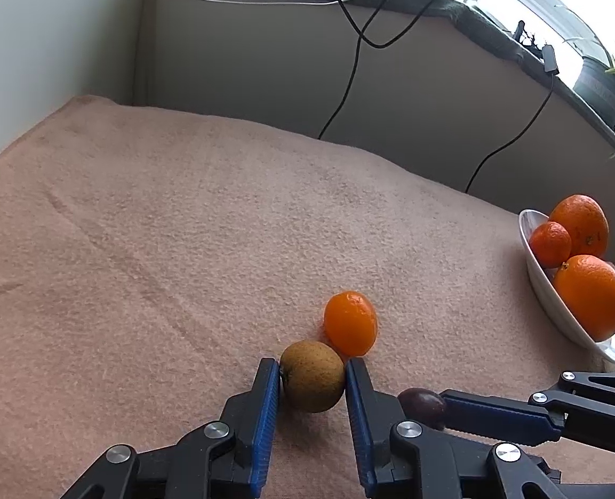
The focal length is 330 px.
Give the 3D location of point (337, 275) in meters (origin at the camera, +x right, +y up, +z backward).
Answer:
(0.016, -0.014, -0.174)

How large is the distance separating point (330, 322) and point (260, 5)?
1.191 feet

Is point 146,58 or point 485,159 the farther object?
point 485,159

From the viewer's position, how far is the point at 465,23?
30.3 cm

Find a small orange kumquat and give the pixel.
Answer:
(351, 324)

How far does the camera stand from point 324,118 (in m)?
0.399

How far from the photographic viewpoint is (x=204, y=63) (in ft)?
1.143

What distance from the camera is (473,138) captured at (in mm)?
414

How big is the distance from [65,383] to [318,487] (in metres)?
0.103

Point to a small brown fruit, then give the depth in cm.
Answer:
(312, 383), 10.8 cm

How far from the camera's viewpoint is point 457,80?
357 mm

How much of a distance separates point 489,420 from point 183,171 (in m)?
0.215

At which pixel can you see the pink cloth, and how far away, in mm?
(159, 228), 159 mm

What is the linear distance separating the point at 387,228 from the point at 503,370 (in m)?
0.119

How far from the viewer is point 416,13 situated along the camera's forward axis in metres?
0.300

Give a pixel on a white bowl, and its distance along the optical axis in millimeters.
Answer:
(541, 276), 196 millimeters

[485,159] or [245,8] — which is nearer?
[245,8]

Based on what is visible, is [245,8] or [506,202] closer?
[245,8]

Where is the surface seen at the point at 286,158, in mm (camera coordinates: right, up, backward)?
(-16, 69, -240)

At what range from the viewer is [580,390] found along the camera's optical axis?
102 millimetres

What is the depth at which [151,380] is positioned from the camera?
106 mm
